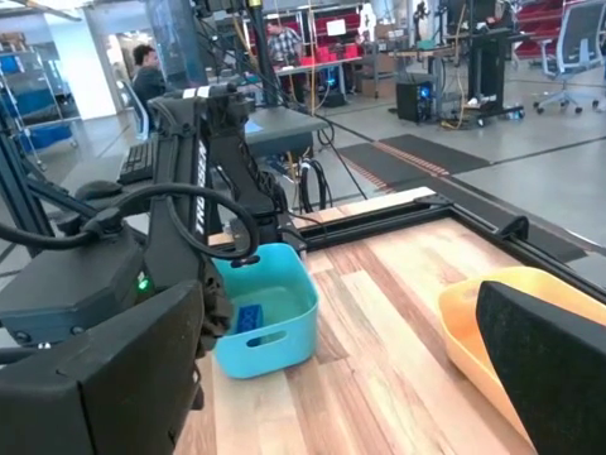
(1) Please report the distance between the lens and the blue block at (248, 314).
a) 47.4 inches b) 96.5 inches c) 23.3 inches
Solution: c)
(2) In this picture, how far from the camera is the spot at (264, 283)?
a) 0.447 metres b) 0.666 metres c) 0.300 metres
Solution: b)
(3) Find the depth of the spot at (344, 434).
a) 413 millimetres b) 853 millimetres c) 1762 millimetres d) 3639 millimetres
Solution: a)
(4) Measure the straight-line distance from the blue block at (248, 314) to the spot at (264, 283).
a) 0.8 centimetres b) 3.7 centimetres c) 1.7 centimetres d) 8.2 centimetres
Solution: d)
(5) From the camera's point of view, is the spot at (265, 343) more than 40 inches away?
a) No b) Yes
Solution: a)
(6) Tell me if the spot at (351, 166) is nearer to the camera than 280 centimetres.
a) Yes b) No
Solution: b)
